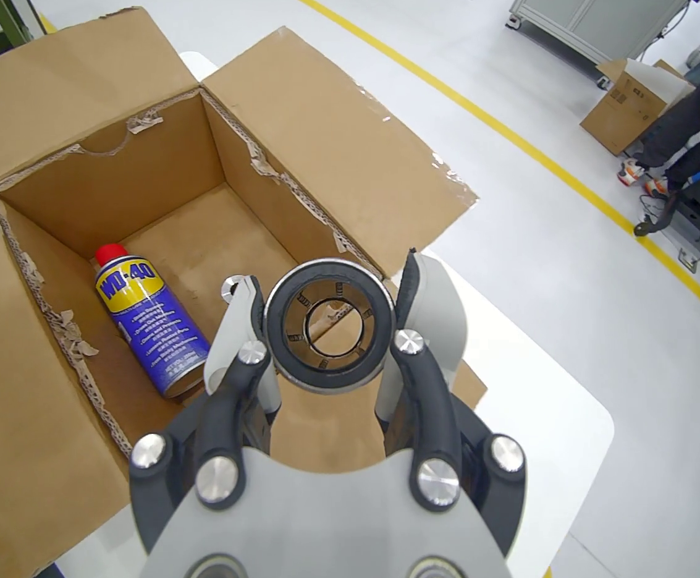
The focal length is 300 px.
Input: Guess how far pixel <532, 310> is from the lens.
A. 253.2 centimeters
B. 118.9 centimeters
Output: B
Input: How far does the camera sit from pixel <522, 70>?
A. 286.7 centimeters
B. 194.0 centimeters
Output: B
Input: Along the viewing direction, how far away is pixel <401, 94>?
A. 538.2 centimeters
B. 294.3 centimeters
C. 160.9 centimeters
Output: C
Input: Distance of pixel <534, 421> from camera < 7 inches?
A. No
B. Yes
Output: A
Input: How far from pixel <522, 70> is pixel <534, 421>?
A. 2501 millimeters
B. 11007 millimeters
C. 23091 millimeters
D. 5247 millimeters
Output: A
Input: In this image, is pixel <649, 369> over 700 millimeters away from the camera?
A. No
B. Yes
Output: B
